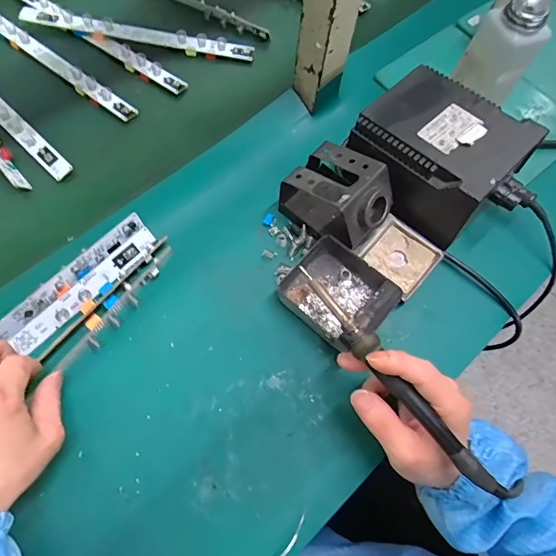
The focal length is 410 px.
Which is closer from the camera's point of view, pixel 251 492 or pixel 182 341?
pixel 251 492

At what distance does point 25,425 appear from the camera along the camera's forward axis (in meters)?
0.27

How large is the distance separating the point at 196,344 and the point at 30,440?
0.15 metres

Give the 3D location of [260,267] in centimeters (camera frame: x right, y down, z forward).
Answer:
(-1.8, -1.0, 40.6)

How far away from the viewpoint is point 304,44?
41.9 centimetres

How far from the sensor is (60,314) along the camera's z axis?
1.201 ft

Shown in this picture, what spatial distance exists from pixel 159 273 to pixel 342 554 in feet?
1.25

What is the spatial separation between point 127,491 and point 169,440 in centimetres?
4.9

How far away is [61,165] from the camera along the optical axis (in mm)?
433

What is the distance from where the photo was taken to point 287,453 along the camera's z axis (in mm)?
346

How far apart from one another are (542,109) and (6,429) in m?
0.64

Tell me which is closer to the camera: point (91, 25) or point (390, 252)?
point (390, 252)

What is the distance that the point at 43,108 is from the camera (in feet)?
1.52

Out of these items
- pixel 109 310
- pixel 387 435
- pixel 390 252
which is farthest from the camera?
pixel 390 252

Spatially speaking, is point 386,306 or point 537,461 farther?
point 537,461

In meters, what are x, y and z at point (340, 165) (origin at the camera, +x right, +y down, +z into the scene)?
(0.058, -0.106, 0.385)

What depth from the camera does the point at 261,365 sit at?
1.218 ft

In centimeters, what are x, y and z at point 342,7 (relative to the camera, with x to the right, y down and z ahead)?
(5.8, -24.4, 36.9)

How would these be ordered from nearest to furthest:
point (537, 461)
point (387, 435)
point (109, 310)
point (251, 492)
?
point (387, 435) < point (251, 492) < point (109, 310) < point (537, 461)

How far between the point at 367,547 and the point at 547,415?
779mm

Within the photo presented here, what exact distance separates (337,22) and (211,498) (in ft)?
1.42

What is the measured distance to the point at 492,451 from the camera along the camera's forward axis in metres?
0.33

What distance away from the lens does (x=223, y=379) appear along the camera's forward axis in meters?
0.37
